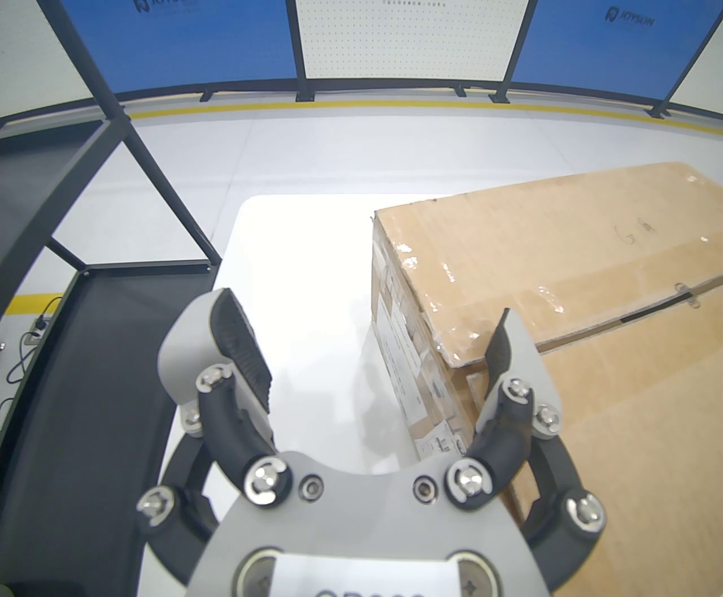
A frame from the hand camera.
i need the depth for the spot at pixel (477, 299)
Tell me briefly.
It's roughly 0.14 m from the lens.
i need the depth for the spot at pixel (471, 78)
Tell me briefly.
It's roughly 1.89 m from the lens.
i need the depth for the spot at pixel (523, 91)
Tell me briefly.
It's roughly 1.96 m from the lens.
